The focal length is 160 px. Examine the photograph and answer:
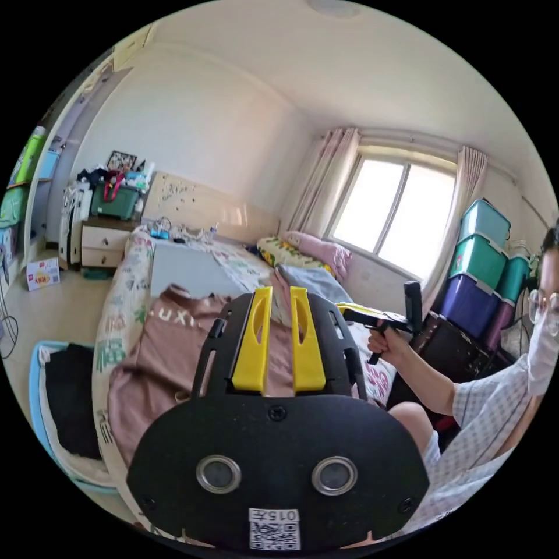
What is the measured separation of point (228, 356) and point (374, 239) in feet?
7.30

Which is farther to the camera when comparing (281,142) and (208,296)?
(281,142)

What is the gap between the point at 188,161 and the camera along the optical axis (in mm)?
1366

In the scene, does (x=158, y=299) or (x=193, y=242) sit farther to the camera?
(x=193, y=242)

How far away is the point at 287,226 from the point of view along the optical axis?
95.57 inches

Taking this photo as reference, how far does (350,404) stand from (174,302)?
59.9cm

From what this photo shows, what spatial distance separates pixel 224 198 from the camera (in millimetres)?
1867

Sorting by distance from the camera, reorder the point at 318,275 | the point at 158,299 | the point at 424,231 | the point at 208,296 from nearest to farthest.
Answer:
the point at 158,299 < the point at 208,296 < the point at 318,275 < the point at 424,231

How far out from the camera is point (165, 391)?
231 mm

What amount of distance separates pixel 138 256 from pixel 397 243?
2.41 metres

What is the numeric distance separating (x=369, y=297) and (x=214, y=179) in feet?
7.66

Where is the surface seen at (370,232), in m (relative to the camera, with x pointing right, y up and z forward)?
(1.151, 0.690, 1.881)

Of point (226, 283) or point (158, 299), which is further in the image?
point (226, 283)

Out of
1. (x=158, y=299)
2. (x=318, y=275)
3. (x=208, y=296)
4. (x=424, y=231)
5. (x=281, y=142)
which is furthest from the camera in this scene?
(x=281, y=142)

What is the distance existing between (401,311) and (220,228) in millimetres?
2345

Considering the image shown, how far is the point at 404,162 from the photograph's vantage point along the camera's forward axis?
1.47 metres

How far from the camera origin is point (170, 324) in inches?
16.01

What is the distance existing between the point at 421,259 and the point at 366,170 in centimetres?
150.9

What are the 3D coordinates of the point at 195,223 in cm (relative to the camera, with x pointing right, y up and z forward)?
(-103.0, 73.3, 172.3)

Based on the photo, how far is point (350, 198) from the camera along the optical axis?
6.794 ft

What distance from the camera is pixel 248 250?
197.6 cm

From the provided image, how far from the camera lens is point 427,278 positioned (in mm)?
1166

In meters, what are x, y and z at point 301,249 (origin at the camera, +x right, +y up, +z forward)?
(0.210, 0.388, 1.744)
